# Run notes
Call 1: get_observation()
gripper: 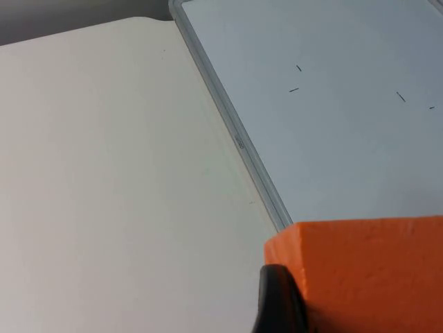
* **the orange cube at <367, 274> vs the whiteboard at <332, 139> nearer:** the orange cube
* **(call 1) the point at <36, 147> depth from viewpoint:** 50.7 cm
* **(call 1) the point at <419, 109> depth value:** 53.7 cm
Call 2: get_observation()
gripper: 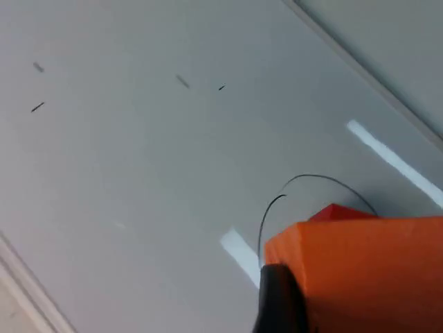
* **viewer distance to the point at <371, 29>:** 51.0 cm
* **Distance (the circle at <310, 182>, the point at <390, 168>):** 8.7 cm
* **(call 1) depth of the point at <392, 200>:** 46.2 cm
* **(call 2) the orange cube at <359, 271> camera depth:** 10.9 cm
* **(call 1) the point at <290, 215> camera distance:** 45.2 cm
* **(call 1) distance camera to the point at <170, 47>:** 61.4 cm
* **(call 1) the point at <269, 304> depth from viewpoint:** 8.9 cm
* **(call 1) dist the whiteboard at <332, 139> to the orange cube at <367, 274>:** 41.6 cm
